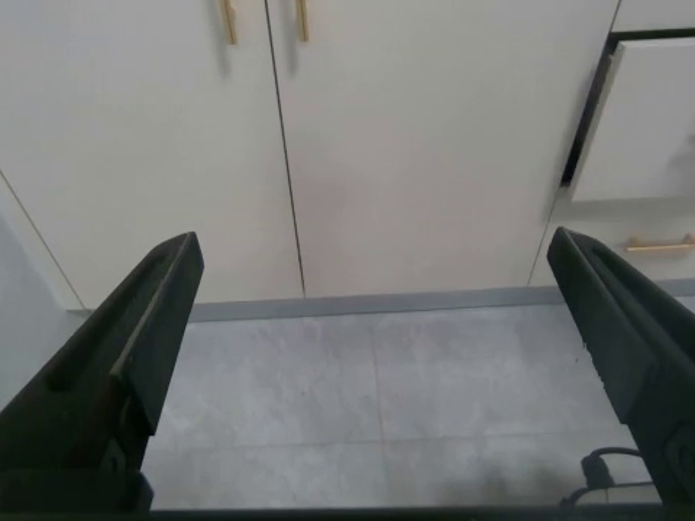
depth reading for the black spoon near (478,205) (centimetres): Black spoon not found
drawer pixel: (692,117)
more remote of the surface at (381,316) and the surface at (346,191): surface at (381,316)
